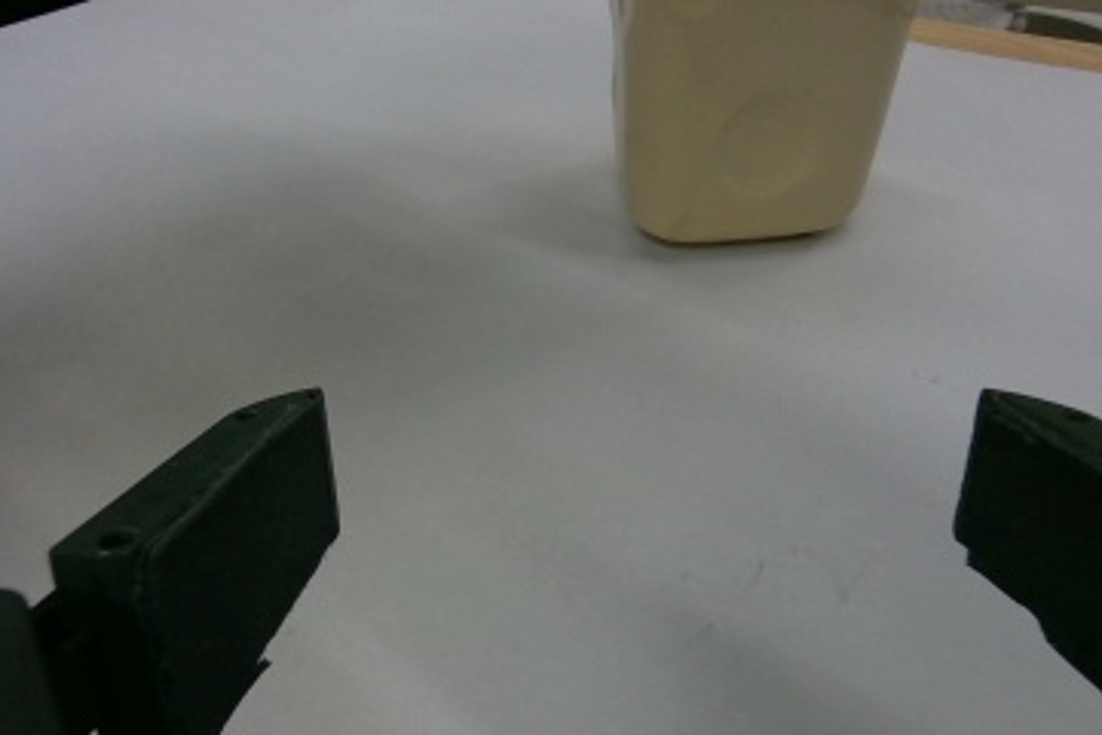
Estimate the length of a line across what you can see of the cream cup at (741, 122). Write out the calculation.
Physical size ≈ 8.2 cm
Edge pixels: (616, 122), (883, 122)
Apparent size = 883 - 616 = 267 px
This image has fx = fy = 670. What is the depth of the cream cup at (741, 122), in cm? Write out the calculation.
Depth = focal length · physical size / apparent size = 670 · 8.2 / 267 = 20.6 cm
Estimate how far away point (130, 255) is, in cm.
25.9
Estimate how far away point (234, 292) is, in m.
0.24
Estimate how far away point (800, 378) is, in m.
0.19
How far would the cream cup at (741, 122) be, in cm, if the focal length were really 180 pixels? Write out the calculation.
Depth = focal length · physical size / apparent size = 180 · 8.2 / 267 = 5.5 cm
